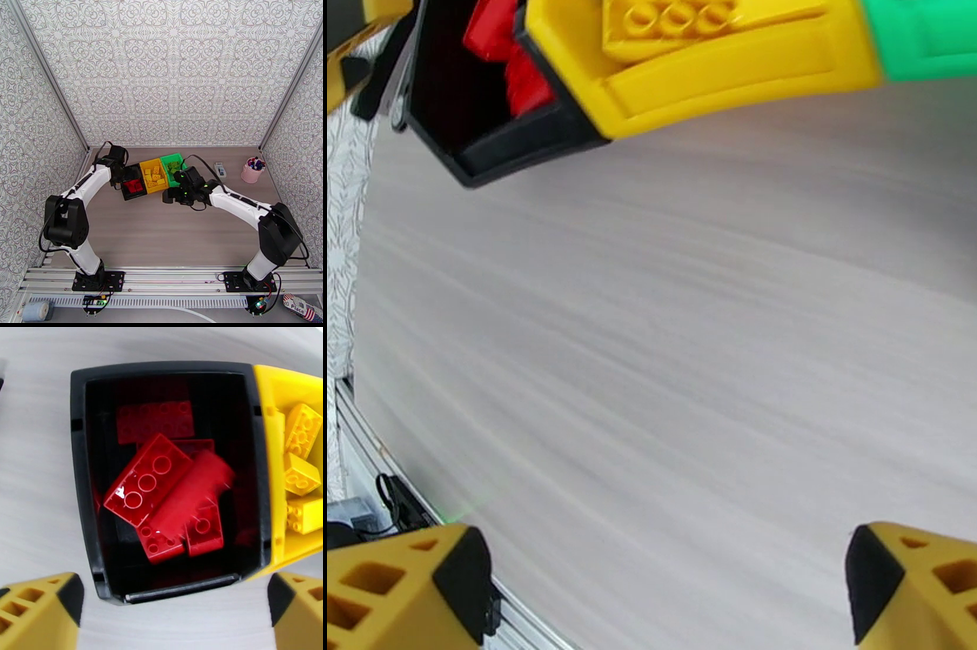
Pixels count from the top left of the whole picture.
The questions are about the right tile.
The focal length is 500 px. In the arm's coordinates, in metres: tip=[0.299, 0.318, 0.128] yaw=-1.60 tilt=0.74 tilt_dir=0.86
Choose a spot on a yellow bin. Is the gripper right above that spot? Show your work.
Yellow bin: pixel (715, 67)
Where the gripper would land: (852, 426)
Offset right in the image ≈ -0.034 m
Offset up in the image ≈ 0.133 m
Image right, in the arm's axes = (cos(yaw), sin(yaw)) = (cos(-1.60), sin(-1.60)) = (-0.029, -1.000)
Image up, in the arm's axes = (-sin(yaw), cos(yaw)) = (1.000, -0.029)
Move = offset right × image right + offset up × image up = -0.034 × (-0.029, -1.000) + 0.133 × (1.000, -0.029) = (0.134, 0.030) m
New position = tip + move = (0.299, 0.318) + (0.134, 0.030) = (0.433, 0.348) m
Distance to move = √(0.134² + 0.030²) = 0.137 m
Lined up (within 0.02 m)? 0.137 ≥ 0.02, so no
